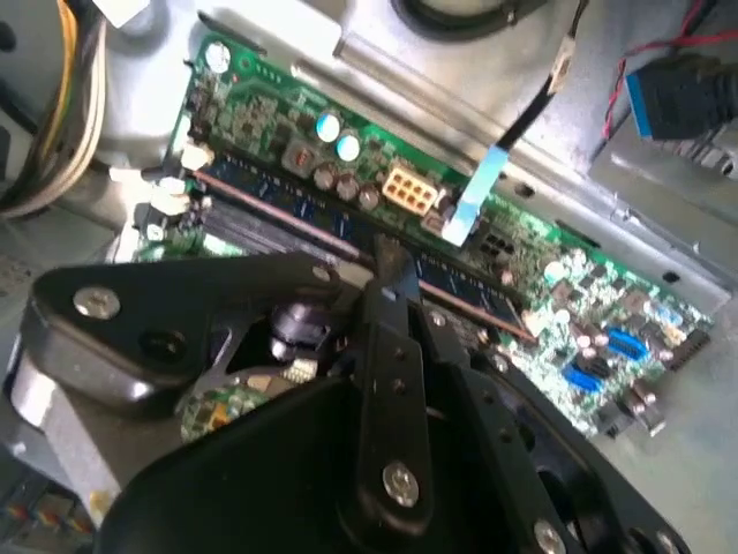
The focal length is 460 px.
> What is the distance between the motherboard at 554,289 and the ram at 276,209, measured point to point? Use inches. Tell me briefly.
Taking depth into account, the motherboard at 554,289 and the ram at 276,209 are 4.8in apart.
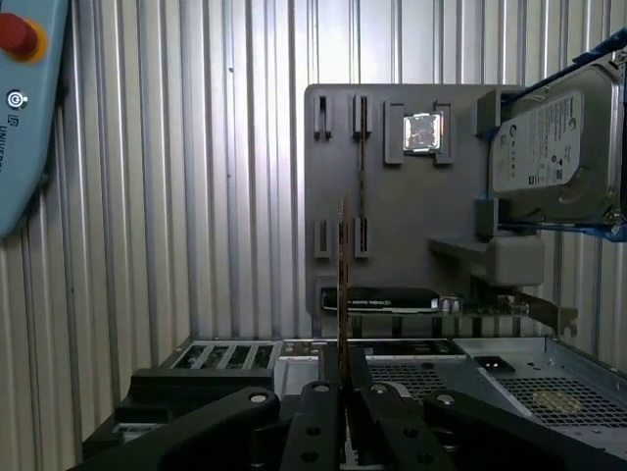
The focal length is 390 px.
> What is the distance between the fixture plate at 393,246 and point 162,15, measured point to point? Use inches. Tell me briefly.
Taking depth into account, the fixture plate at 393,246 and point 162,15 are 11.9in apart.
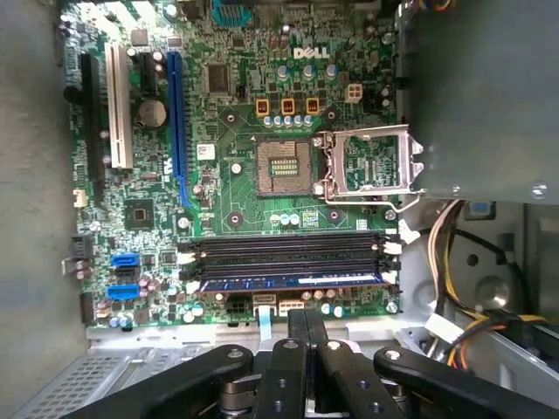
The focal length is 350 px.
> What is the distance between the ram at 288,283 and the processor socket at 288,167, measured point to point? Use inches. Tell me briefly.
Taking depth into account, the ram at 288,283 and the processor socket at 288,167 are 3.4in apart.
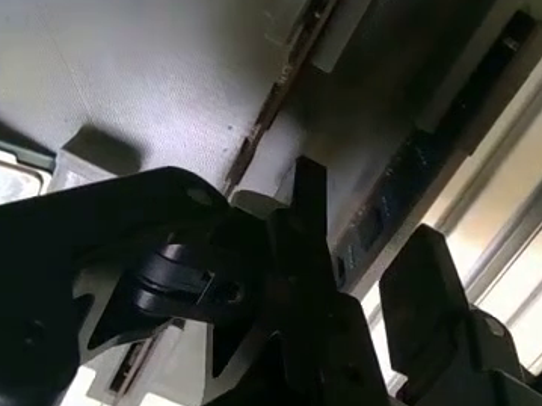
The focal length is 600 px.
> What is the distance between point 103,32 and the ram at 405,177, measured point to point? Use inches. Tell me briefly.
Taking depth into account, point 103,32 and the ram at 405,177 are 3.1in apart.
